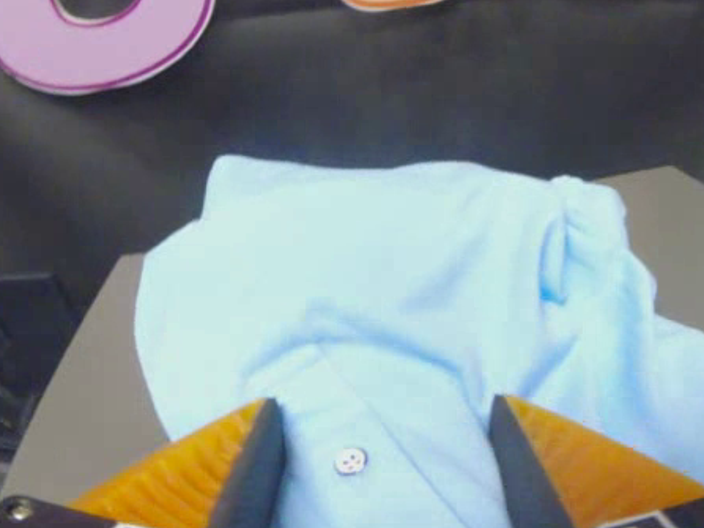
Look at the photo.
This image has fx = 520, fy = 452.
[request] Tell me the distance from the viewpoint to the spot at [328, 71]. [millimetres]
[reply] 419
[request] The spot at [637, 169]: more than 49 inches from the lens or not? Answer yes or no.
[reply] No
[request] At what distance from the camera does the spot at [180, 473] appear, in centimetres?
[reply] 11
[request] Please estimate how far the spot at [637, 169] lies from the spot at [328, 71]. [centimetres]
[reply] 36
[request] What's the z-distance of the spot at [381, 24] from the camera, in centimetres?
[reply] 39
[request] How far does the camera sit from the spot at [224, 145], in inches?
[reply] 18
